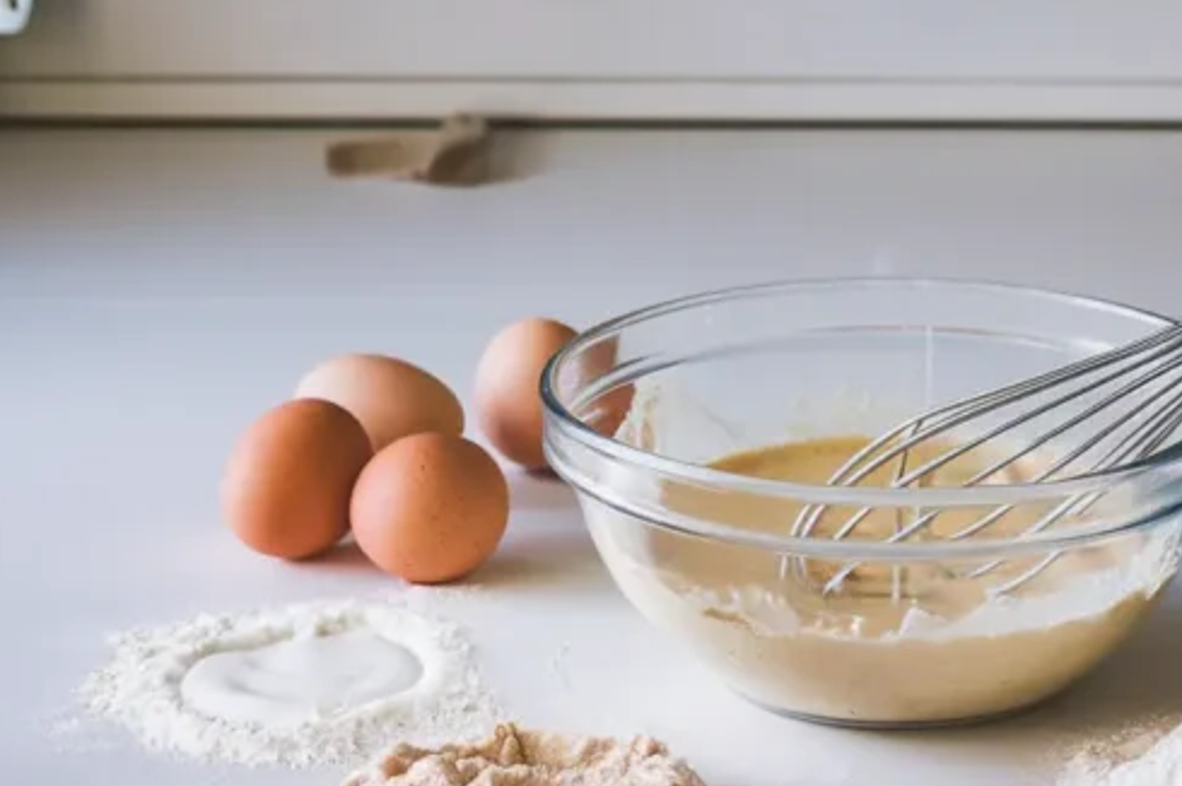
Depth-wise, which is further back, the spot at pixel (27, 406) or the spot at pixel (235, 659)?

the spot at pixel (27, 406)

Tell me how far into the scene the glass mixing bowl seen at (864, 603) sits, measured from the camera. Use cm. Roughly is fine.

around 106 cm

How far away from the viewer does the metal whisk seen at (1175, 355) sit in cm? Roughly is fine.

around 111 cm

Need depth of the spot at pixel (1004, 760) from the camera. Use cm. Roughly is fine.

around 105 cm

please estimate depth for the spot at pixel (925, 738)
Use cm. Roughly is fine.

around 106 cm

